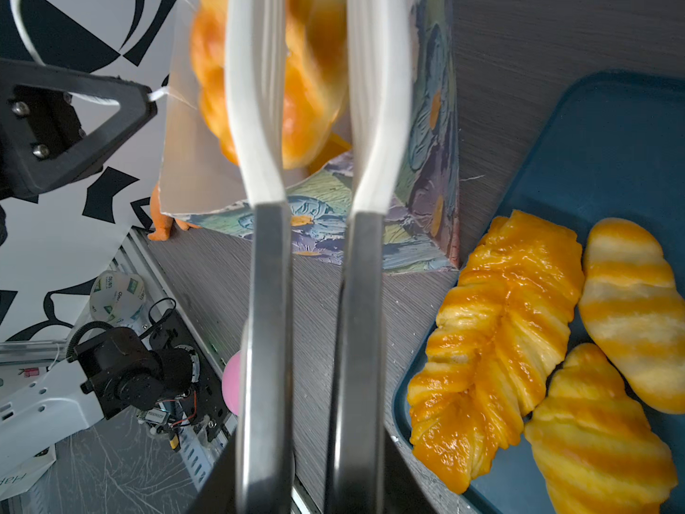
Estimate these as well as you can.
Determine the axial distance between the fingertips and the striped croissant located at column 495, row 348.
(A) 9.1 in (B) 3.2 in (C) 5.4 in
C

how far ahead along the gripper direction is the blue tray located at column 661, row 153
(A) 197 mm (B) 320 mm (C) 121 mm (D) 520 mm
A

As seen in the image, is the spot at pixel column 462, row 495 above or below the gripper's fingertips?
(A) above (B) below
B

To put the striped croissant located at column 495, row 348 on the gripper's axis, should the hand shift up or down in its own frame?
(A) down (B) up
A

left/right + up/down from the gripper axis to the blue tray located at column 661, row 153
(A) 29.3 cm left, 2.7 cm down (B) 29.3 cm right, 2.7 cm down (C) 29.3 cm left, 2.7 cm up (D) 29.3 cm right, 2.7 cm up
D

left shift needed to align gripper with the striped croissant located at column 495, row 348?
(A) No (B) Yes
A

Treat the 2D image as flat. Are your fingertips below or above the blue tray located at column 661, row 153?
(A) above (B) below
B

